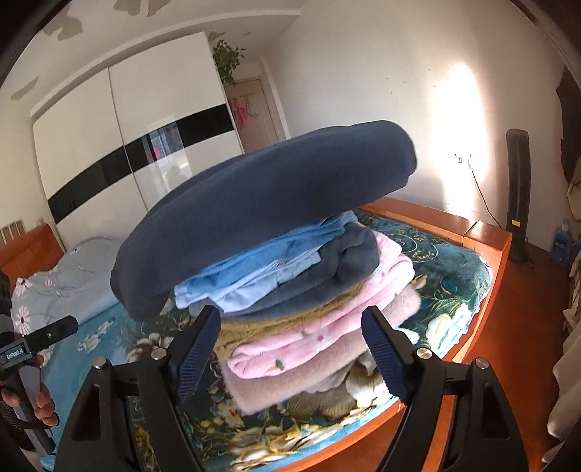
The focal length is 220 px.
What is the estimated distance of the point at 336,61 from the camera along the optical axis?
1615 millimetres

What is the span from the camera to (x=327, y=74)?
6.048 ft

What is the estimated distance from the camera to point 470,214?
1223 mm

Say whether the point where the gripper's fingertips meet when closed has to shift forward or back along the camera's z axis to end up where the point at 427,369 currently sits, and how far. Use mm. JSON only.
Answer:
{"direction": "back", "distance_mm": 67}

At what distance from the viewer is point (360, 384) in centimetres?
24.9

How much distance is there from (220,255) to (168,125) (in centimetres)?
197.8

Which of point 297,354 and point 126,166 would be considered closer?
point 297,354

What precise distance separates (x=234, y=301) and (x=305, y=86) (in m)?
2.970

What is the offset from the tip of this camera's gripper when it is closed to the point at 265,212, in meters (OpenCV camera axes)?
(-0.020, -0.065, 0.046)

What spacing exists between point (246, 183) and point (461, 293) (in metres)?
0.398

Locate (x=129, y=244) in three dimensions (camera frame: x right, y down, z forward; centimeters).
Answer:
(-19.0, -0.5, 21.4)

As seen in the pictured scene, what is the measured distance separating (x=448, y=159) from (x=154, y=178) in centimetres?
236.9

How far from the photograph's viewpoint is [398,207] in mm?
645

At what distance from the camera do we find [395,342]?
0.082 metres

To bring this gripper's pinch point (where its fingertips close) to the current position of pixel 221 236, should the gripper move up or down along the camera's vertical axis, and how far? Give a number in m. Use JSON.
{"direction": "up", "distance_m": 0.046}

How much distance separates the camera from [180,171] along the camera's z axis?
170.6 centimetres

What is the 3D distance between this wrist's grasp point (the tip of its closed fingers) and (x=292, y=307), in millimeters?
111

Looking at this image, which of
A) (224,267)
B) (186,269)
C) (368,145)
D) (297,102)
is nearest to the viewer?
(368,145)

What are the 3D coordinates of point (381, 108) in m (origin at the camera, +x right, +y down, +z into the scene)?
(0.801, -1.221, 1.530)

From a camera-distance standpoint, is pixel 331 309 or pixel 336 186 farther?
pixel 331 309

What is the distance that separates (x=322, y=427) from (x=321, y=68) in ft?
9.184

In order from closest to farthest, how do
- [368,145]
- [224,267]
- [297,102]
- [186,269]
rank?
[368,145]
[186,269]
[224,267]
[297,102]

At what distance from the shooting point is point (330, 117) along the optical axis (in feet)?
7.311

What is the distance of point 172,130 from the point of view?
154.4 centimetres

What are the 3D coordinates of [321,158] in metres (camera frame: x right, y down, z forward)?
(0.025, -0.070, 0.163)

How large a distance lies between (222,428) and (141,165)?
6.590 ft
